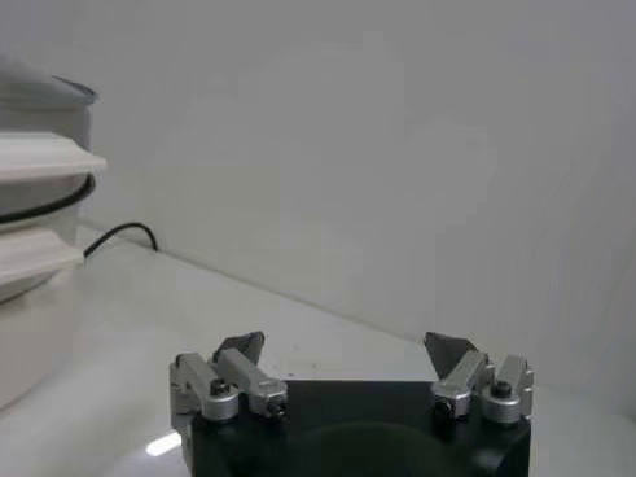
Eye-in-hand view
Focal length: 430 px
Estimate depth: the spot at <503, 201>. In centimetres, please. 46.1
Estimate depth: the spot at <153, 449>. In centimetres, please. 27.0
Estimate depth: the spot at <240, 182>. In centimetres, please. 55.9
